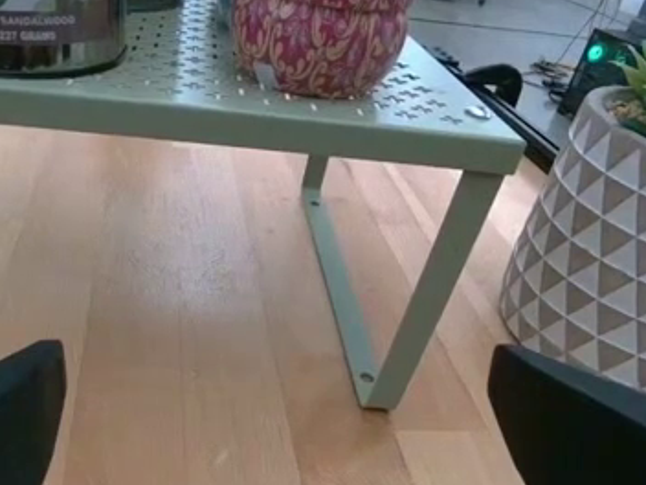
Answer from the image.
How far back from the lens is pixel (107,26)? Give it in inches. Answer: 7.4 in
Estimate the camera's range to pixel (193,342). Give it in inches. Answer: 11.2 in
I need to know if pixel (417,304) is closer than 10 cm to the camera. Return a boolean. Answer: false
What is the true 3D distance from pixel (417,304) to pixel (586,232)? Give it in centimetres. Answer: 10.8 cm
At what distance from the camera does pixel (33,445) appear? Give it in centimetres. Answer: 8.5 cm
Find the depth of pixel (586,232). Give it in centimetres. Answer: 29.9 cm
